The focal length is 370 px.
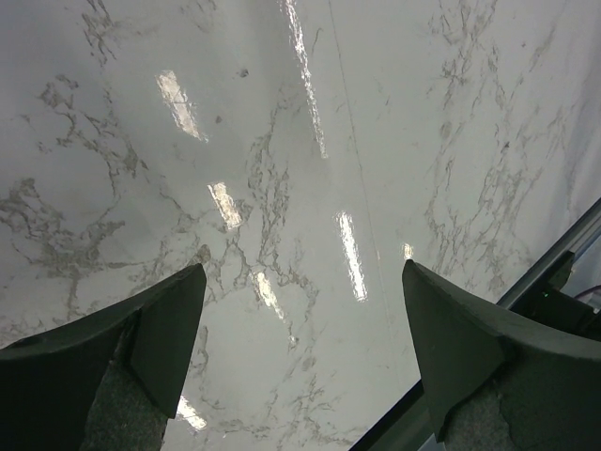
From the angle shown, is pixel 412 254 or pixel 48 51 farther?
pixel 412 254

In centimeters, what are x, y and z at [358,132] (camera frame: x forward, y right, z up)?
(21.1, 3.0, 5.4)

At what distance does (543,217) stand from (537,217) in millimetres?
20

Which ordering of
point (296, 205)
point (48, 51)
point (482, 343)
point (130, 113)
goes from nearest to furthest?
1. point (482, 343)
2. point (48, 51)
3. point (130, 113)
4. point (296, 205)

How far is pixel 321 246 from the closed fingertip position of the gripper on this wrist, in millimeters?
82

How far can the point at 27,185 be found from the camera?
0.420 feet

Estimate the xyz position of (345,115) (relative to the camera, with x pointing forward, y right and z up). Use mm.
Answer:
(200, 21, 61)

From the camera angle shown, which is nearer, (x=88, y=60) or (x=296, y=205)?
(x=88, y=60)

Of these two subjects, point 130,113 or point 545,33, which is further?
point 545,33

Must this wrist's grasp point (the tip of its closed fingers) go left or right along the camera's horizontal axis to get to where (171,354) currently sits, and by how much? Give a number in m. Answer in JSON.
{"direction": "left", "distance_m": 0.040}

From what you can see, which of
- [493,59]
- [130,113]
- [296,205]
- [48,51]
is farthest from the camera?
[493,59]

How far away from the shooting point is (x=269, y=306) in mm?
224

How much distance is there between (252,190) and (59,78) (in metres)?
0.09

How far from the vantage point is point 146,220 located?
0.16 metres

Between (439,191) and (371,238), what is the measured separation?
0.07 meters

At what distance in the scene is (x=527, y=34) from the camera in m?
0.27

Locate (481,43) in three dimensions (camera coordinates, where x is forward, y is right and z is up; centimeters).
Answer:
(24.6, 11.8, 12.4)

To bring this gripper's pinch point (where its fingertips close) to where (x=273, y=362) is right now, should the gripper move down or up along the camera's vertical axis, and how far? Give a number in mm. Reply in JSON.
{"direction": "down", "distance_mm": 72}

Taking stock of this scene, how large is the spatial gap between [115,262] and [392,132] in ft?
0.56

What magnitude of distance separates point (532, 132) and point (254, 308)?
303 millimetres

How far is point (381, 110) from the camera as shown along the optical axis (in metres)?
0.21

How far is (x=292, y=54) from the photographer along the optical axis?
168 mm

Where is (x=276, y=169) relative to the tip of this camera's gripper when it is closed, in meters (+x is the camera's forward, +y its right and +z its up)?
(0.039, -0.013, 0.048)

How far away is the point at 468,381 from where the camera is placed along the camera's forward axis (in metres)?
0.09

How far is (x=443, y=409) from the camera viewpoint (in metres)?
0.11

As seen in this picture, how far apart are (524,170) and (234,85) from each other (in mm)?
320

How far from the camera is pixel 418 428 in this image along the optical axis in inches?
18.09
